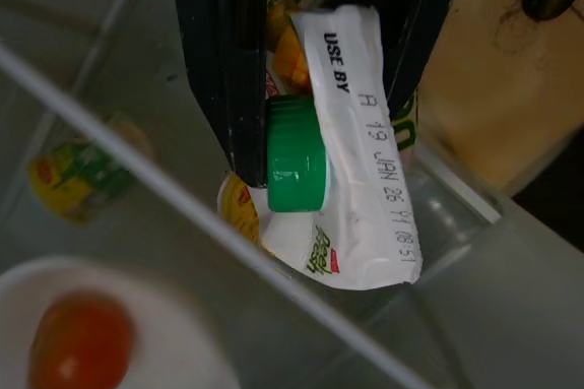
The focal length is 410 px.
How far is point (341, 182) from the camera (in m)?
0.08
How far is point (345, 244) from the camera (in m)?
0.09
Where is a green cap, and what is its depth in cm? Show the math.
Location: (295, 170)
Opposite edges: (297, 96), (299, 211)
Size in pixels = √((299 − 297)² + (211 − 96)²) = 115 px
Actual size ≈ 2.4 cm
Distance from the camera = focal length × actual size ÷ size in pixels = 410 × 2.4 ÷ 115 = 8.6 cm
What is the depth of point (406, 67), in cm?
7.5
